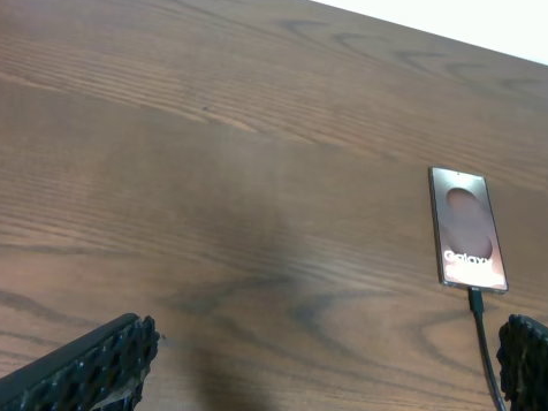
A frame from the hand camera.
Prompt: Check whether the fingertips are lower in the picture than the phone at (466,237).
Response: yes

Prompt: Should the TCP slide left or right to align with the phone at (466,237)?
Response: right

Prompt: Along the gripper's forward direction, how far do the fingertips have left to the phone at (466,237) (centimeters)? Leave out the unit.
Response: 30.1

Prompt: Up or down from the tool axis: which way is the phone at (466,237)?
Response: down

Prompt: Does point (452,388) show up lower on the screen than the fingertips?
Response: yes

